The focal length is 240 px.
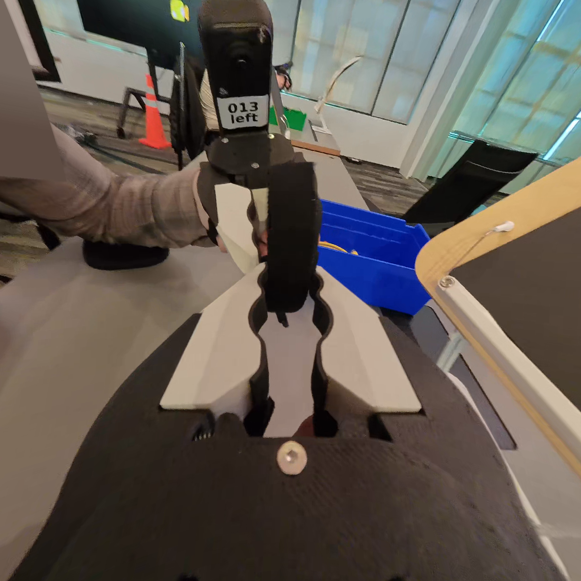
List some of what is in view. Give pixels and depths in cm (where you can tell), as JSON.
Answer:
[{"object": "blue bin", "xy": [371, 251]}, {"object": "strap", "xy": [290, 232], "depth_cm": 10.8}]

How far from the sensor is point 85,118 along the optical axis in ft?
10.810

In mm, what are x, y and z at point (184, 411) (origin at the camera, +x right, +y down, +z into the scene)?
(-27, 31, 62)

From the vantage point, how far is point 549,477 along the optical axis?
0.288m

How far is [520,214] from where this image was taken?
241 mm

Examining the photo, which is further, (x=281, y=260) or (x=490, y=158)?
(x=490, y=158)

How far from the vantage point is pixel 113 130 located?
3189 mm

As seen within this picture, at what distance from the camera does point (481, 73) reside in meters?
3.668

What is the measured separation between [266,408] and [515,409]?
0.359 m

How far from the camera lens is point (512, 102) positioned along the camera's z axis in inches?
157.51

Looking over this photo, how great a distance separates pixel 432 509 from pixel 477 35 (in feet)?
18.373

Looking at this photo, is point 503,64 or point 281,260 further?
point 503,64

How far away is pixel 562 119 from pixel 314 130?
5.151m

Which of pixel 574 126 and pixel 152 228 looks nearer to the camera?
pixel 152 228

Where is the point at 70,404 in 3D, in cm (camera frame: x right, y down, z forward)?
(-22.3, 11.5, 24.7)

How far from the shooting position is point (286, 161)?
202mm

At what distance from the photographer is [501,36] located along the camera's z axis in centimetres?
342.8

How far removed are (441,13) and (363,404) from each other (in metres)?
5.772
